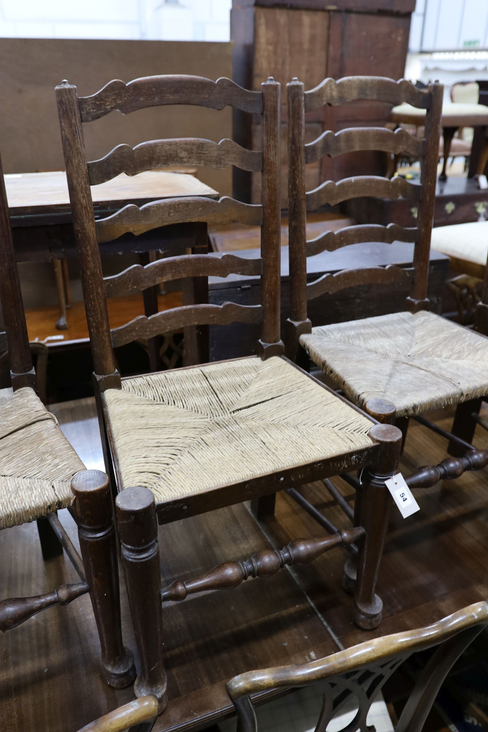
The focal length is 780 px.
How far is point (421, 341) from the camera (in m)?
1.592
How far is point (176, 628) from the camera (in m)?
1.376
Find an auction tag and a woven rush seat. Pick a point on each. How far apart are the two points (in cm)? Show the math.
Auction tag: at (402, 496), depth ≈ 126.8 cm
Woven rush seat: at (226, 424), depth ≈ 130.0 cm
Gap across the image ≈ 30.7 cm
Depth gap = 130.0 − 126.8 = 3.2 cm
Total distance = √(gap across the image² + depth gap²) = √(30.7² + 3.2²) = 30.9 cm
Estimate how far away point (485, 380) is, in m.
1.433
